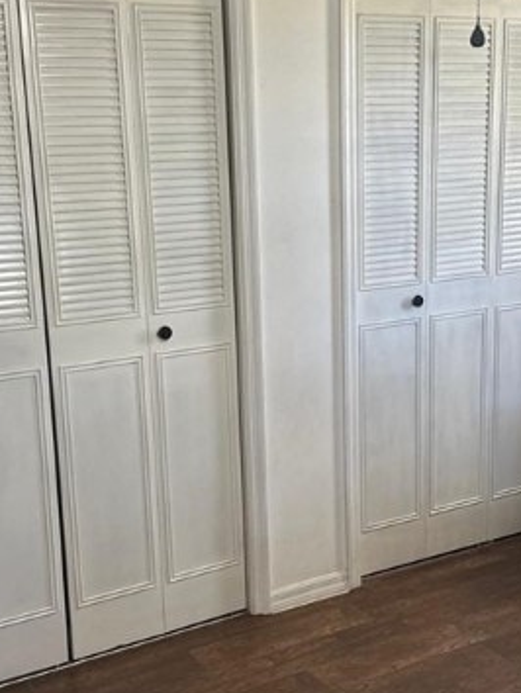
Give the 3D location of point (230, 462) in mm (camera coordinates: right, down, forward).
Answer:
(-103, 400, 3429)

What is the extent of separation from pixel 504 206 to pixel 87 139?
1657 mm

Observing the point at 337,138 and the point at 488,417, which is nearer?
the point at 337,138

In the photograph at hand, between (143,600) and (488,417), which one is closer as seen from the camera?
(143,600)

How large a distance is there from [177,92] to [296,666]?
6.04 ft

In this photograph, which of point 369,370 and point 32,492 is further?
point 369,370

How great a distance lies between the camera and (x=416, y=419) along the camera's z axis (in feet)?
12.4

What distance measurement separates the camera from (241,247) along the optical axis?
327 centimetres

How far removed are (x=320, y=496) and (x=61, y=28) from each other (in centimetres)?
178

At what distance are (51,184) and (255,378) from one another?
36.2 inches

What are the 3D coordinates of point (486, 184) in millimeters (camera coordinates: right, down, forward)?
(852, -607, 3760)

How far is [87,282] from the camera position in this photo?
308 cm

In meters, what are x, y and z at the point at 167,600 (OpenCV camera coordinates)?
(-0.31, 0.86, 3.38)

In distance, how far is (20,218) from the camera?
295 centimetres

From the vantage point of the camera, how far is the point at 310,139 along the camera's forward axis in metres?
3.31

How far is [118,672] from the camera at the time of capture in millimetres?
3178

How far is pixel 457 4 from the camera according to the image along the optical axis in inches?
140

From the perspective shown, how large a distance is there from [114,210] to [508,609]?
1921mm

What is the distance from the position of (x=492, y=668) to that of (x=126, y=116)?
2046 millimetres

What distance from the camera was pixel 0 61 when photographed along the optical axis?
2860mm

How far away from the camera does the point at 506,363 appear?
3952 millimetres
